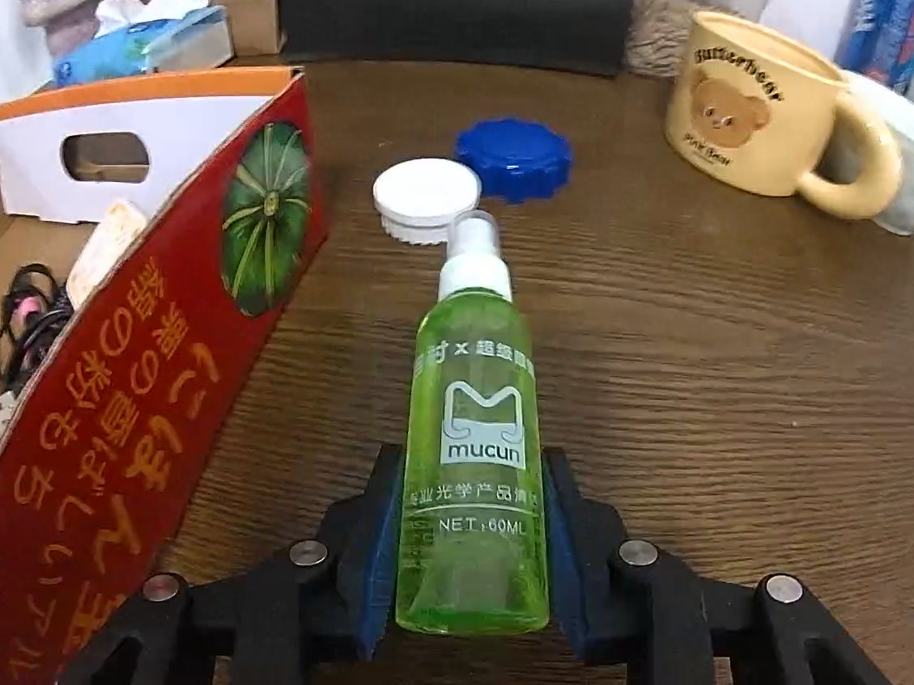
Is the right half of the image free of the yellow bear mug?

no

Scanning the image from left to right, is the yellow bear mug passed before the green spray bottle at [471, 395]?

no

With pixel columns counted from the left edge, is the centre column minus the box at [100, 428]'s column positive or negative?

positive

